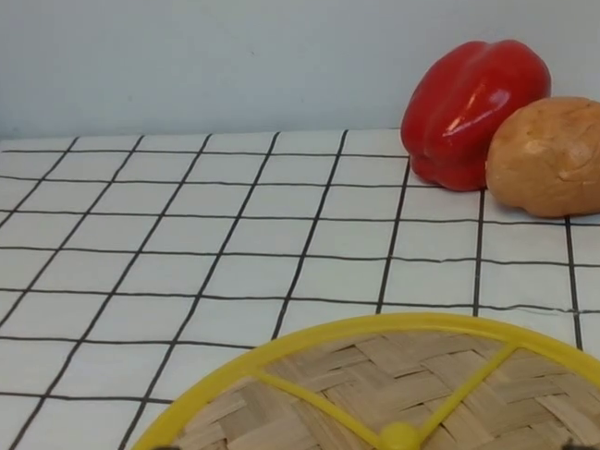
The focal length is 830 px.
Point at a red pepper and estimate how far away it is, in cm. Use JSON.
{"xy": [470, 107], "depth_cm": 45.7}
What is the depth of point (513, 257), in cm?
44.1
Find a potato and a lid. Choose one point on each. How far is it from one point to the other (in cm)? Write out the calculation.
Potato: pixel (571, 152), depth ≈ 42.5 cm
Lid: pixel (460, 389), depth ≈ 31.9 cm
Gap in the image plane ≈ 12.9 cm
Depth gap = 42.5 - 31.9 = 10.6 cm
Straight-line distance = √(gap in the image plane² + depth gap²) = √(12.9² + 10.6²) = 16.7 cm
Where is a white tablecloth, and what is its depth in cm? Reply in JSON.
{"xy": [63, 260], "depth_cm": 46.7}
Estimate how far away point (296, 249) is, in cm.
46.1
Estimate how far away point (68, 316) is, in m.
0.424
